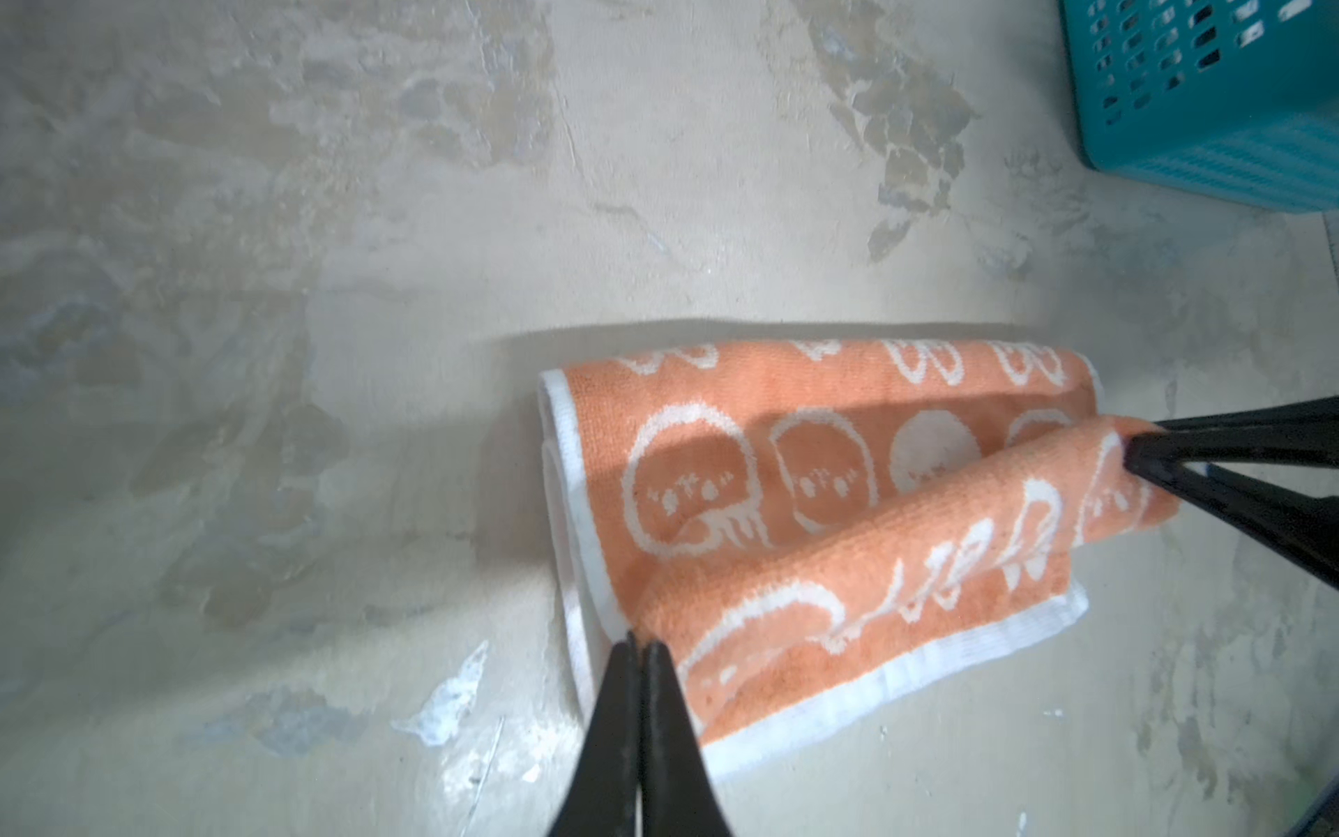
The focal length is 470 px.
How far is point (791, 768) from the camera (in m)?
0.178
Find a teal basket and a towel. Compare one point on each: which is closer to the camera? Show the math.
Teal basket: at (1197, 91), depth ≈ 22.4 cm
Towel: at (825, 510), depth ≈ 16.2 cm
Comparison: 16.2 < 22.4
Answer: towel
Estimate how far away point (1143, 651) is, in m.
0.260
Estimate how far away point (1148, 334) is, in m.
0.292
